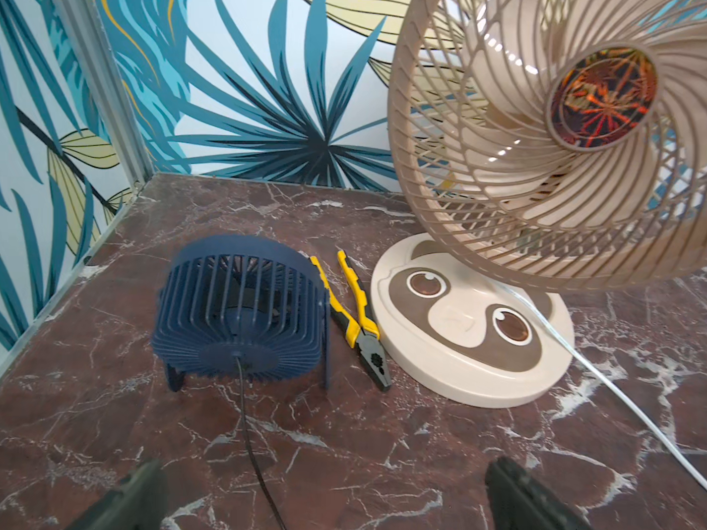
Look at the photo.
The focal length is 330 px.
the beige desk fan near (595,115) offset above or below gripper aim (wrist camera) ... 3.2 in up
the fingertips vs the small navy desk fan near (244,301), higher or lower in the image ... lower
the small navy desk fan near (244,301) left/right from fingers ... 2.2 in to the left
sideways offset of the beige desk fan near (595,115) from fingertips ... 5.7 in to the right
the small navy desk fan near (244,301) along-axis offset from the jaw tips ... 5.3 in
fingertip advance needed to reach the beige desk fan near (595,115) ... 5.3 in
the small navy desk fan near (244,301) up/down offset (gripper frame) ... 1.0 in down
